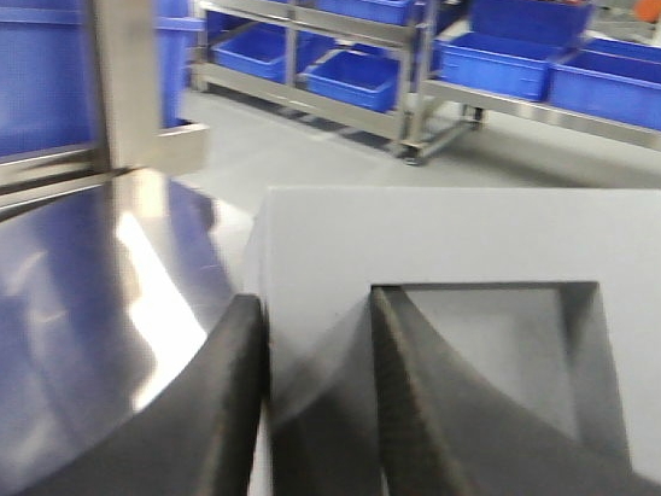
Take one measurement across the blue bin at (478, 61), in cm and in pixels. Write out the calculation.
True size ≈ 43.2 cm
Opposite edges: (441, 55), (548, 74)
Size in pixels = sqrt((548 - 441)^2 + (74 - 55)^2) = 109 px
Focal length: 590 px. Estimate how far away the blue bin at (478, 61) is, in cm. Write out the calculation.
Depth = focal length * true size / size in pixels = 590 * 43.2 / 109 = 233.8 cm
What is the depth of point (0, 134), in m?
0.67
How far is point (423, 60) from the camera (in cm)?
251.9
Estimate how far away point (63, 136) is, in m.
0.74
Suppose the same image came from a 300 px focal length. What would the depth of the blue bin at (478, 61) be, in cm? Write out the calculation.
Depth = focal length * true size / size in pixels = 300 * 43.2 / 109 = 118.9 cm
